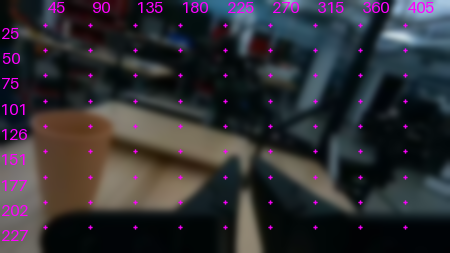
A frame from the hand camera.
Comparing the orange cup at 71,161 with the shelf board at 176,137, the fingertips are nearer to the orange cup.
